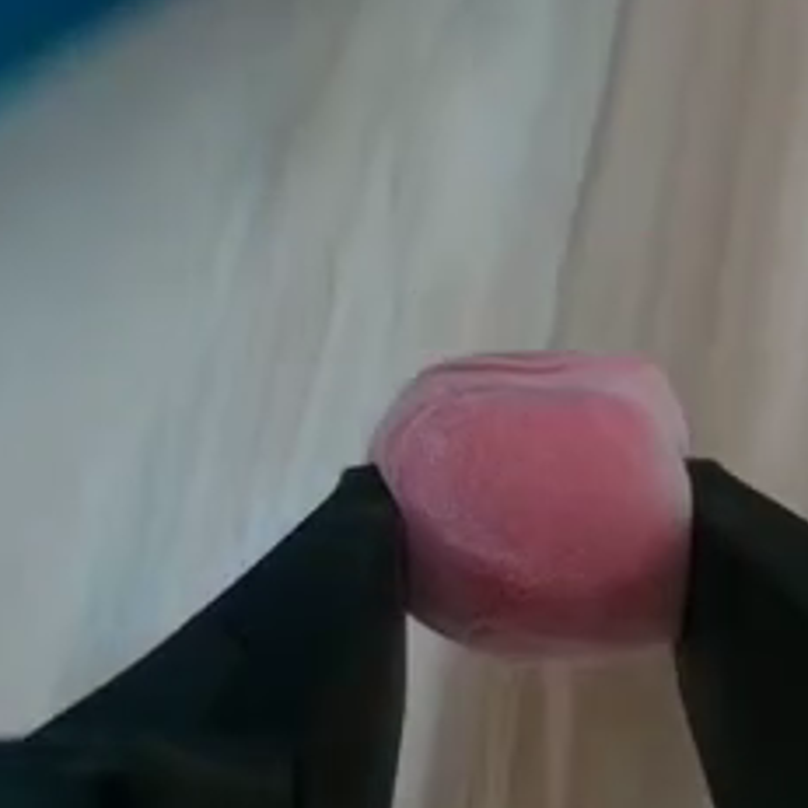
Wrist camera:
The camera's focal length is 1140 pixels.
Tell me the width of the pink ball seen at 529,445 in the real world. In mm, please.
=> Approximately 24 mm.
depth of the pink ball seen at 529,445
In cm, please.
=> I'd estimate 9.7 cm.
